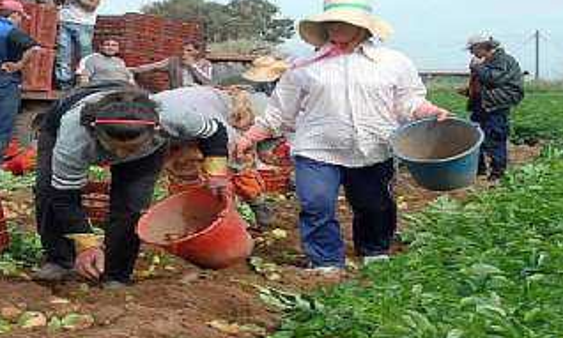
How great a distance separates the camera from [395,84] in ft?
21.7

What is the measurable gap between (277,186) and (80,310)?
4385 millimetres

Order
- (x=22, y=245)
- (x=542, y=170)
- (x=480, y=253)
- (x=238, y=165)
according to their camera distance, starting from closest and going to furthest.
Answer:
(x=480, y=253) < (x=22, y=245) < (x=238, y=165) < (x=542, y=170)

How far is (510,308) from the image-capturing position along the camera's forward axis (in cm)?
364

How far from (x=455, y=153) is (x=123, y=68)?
444cm

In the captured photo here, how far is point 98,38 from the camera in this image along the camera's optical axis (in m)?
13.6

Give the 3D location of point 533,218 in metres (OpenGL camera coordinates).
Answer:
(1.32, -0.26, -6.26)

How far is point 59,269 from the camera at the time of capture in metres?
5.77

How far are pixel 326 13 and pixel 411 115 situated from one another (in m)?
0.78

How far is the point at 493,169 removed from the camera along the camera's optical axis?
1247 cm

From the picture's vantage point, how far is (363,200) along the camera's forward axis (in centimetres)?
673

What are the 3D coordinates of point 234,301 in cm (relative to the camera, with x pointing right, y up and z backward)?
(-21, -60, -534)

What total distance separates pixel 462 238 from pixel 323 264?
0.88m

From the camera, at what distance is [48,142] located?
5.63 metres

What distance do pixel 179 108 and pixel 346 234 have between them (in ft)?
9.29

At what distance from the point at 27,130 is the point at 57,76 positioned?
770 millimetres

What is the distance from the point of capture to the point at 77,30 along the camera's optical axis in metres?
12.4

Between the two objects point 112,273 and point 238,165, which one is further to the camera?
point 238,165

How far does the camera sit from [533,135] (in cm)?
2218

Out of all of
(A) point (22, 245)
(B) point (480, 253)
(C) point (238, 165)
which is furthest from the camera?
(C) point (238, 165)

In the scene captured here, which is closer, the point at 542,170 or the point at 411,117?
the point at 411,117

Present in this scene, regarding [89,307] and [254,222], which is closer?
[89,307]

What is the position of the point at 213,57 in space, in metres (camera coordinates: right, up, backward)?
(-0.80, 1.31, -13.87)
